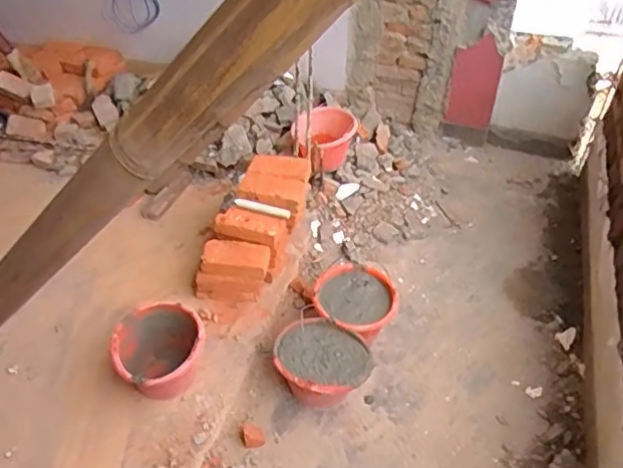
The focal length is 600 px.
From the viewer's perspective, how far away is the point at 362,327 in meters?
1.747

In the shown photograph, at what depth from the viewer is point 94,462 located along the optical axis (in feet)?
4.927

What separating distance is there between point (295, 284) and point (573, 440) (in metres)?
0.955

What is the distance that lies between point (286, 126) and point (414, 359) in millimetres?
1111

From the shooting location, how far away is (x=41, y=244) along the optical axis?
0.677 metres

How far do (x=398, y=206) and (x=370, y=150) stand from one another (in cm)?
34.2

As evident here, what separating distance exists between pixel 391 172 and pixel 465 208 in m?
0.340

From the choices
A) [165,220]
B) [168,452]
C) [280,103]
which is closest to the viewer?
[168,452]

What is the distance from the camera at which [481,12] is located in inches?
96.36

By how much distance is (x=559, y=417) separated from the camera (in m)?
1.709

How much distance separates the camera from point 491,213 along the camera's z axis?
8.048ft

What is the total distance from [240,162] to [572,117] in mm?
1451

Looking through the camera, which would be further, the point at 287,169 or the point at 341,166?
the point at 341,166

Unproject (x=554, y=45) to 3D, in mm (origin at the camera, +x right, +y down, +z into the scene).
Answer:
(978, -760, 2478)

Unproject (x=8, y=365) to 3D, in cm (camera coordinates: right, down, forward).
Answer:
(-88.5, 38.2, 171.9)

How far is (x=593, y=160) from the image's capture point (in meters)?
2.364

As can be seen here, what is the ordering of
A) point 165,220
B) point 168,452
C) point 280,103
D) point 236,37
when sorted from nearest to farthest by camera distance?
1. point 236,37
2. point 168,452
3. point 165,220
4. point 280,103

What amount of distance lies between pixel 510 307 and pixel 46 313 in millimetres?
1500

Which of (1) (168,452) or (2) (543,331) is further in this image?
(2) (543,331)

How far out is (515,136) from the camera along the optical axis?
108.91 inches

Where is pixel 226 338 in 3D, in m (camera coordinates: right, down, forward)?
(-0.258, 0.317, 1.808)

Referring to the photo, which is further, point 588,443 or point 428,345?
point 428,345

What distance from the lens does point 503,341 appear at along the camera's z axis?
192.2 cm
